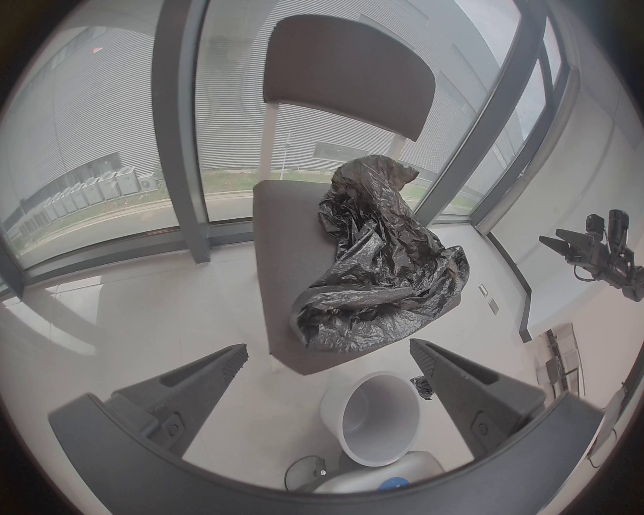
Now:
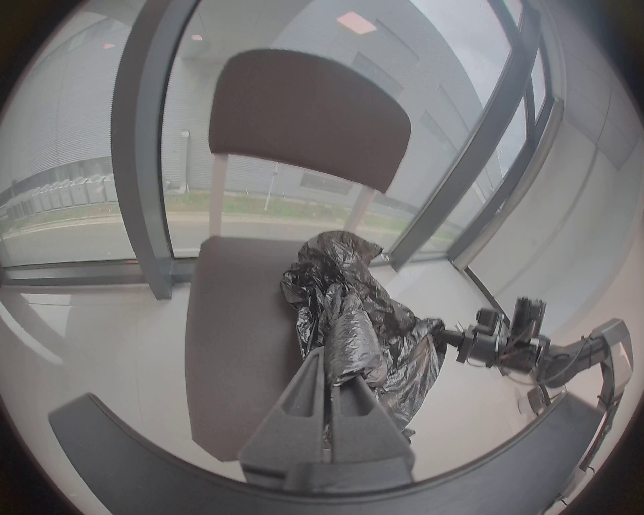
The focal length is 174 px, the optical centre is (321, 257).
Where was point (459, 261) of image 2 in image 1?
[481, 226]
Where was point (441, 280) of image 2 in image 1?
[464, 243]
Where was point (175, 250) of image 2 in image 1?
[210, 215]
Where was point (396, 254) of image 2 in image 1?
[420, 215]
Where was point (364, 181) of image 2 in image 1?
[397, 129]
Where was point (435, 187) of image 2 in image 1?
[456, 147]
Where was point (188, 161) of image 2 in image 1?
[224, 123]
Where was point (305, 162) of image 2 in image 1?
[348, 110]
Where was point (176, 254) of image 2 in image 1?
[211, 219]
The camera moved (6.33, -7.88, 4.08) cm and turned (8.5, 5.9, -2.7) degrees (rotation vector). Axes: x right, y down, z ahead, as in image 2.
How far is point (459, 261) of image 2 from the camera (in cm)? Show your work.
Same point in image 1: (481, 226)
Lens distortion: too large to triangulate
Estimated depth ≈ 178.3 cm
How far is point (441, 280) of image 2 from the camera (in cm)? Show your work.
Same point in image 1: (464, 243)
Lens distortion: too large to triangulate
Estimated depth ≈ 142.4 cm
